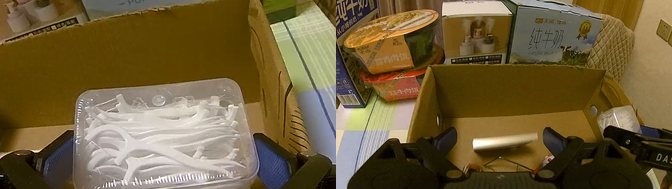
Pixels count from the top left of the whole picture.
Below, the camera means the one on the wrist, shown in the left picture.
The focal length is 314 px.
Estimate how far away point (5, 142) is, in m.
0.35
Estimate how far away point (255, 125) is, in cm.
29.3
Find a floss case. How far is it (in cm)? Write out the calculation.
Pixel: (164, 141)
Edges: (74, 152), (252, 136)
Size in the image = √((252 - 74)² + (152 - 136)²) = 179 px
True size ≈ 7.1 cm
Depth = focal length × true size / size in the image = 314 × 7.1 / 179 = 12.5 cm
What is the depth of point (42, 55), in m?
0.29
